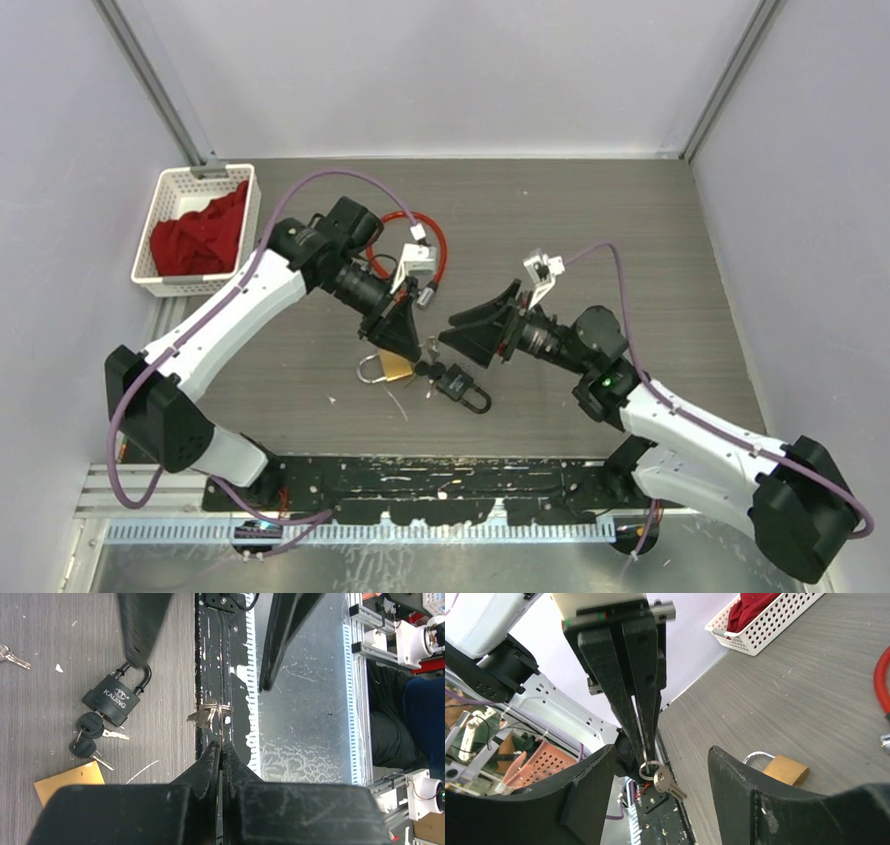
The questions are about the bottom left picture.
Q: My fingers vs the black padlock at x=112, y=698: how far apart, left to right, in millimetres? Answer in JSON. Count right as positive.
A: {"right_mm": -139}
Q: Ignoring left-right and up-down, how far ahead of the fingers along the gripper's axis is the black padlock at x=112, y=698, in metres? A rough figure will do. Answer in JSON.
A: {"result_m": 0.13}
